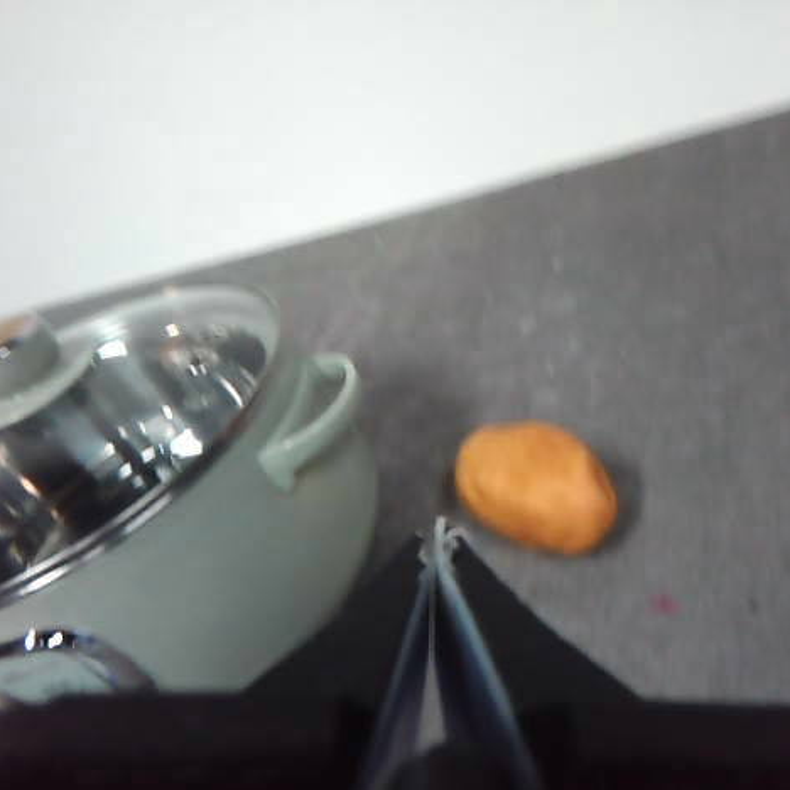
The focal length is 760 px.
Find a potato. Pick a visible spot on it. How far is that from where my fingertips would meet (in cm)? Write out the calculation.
Where the fingertips would meet: at (441, 549), depth: about 13.4 cm
Potato: at (539, 486), depth: about 35.8 cm
Forward = object depth - fingertip depth = 35.8 - 13.4 = 22.4 cm
Right of the fingertips: about 4.6 cm
Down from the fingertips: about 1.4 cm
Total distance = sqrt(forward^2 + right^2 + down^2) = sqrt(22.4^2 + 4.6^2 + 1.4^2) = 22.9 cm
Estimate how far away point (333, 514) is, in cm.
37.2
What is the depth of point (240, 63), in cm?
74.3
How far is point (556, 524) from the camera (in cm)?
35.5
